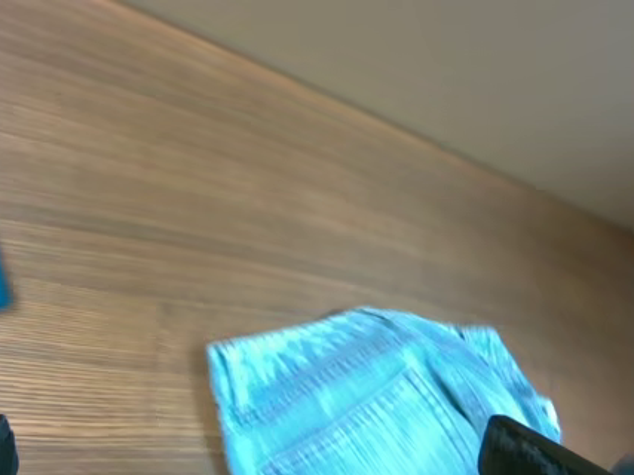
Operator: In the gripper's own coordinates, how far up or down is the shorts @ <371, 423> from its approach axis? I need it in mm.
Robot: 165 mm down
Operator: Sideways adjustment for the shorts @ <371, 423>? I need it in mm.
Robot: 81 mm right
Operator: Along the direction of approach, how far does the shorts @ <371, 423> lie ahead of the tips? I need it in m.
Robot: 0.175 m
